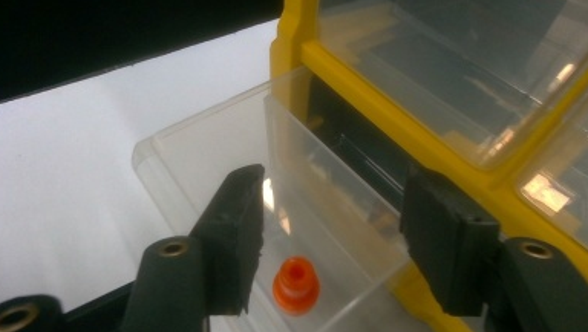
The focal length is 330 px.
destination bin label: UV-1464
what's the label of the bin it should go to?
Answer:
the destination bin label is UV-1464.
So how far is the small plug at pixel (296, 285) from point (574, 104), in cm?
Answer:
Roughly 13.8 centimeters.
Which is nearest the camera out of point (230, 6) and point (574, 104)?
Answer:
That would be point (574, 104).
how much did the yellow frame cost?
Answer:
can't tell from the photo
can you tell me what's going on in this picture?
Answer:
a dark two-fingered gripper is over an open clear plastic drawer with a small orange piece in it, next to a yellow-framed storage unit.
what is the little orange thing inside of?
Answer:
a clear plastic drawer
Say the depth of the small plug at pixel (296, 285). Answer in cm.
Answer:
Depth: 17.2 centimeters.
